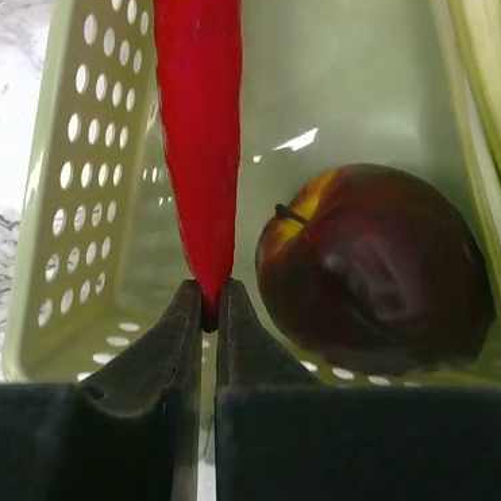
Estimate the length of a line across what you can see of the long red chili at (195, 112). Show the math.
True size ≈ 2.4 cm
Endpoints: (161, 113), (237, 112)
Size in pixels = √((237 − 161)² + (113 − 112)²) = 76 px
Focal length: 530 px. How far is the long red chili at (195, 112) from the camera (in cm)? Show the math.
Depth = focal length × true size ÷ size in pixels = 530 × 2.4 ÷ 76 = 16.7 cm
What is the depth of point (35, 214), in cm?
15.2
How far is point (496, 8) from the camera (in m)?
0.16
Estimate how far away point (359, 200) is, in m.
0.17
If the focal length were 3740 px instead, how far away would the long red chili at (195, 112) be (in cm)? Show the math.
Depth = focal length × true size ÷ size in pixels = 3740 × 2.4 ÷ 76 = 118.1 cm
